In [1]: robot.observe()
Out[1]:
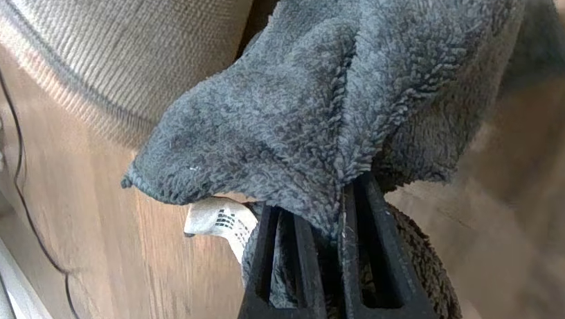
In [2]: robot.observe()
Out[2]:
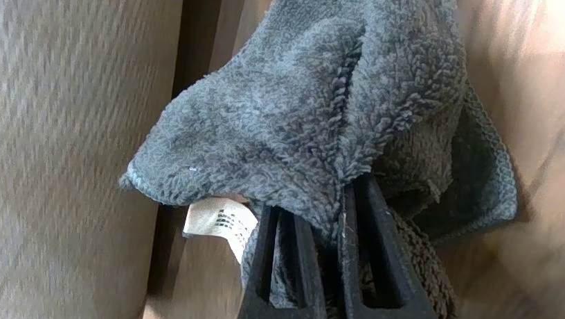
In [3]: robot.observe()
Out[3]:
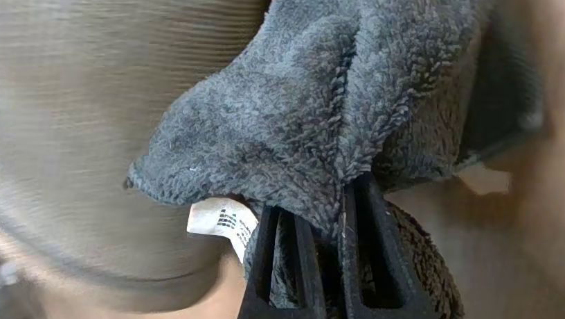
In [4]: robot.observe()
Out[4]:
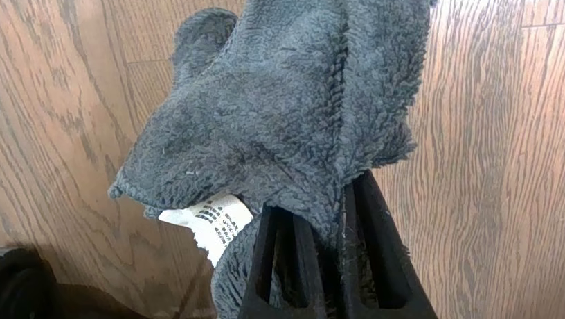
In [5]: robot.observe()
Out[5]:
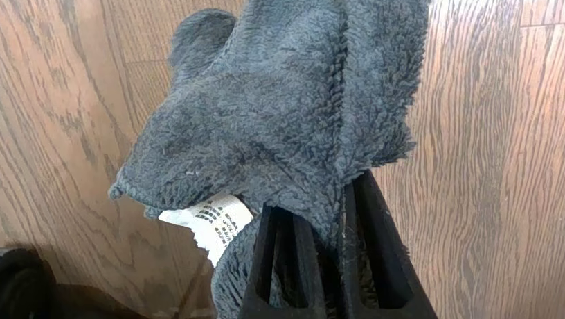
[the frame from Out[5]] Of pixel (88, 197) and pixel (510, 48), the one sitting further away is pixel (88, 197).
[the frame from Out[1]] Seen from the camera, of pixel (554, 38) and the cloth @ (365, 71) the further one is pixel (554, 38).
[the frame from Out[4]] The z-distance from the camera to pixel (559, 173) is 436mm.
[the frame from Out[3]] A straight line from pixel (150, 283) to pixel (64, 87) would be 124mm long.
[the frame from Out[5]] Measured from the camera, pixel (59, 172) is 462mm away.
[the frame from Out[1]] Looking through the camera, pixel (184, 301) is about 534mm away.
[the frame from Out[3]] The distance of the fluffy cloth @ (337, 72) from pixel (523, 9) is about 77mm.
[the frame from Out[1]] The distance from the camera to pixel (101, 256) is 748mm.
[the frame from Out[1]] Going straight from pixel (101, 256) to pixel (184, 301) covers 286mm.
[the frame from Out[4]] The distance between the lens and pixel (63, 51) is 419mm.
